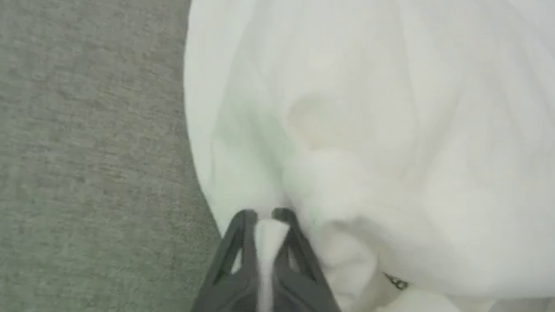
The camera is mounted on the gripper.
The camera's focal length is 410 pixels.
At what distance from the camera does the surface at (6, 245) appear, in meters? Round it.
roughly 0.10 m

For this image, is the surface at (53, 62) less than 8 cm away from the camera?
no

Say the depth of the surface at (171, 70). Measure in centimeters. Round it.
roughly 14 cm

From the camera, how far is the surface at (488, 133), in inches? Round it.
roughly 6 in

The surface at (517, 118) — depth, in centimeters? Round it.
roughly 16 cm

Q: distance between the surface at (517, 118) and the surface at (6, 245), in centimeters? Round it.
roughly 18 cm

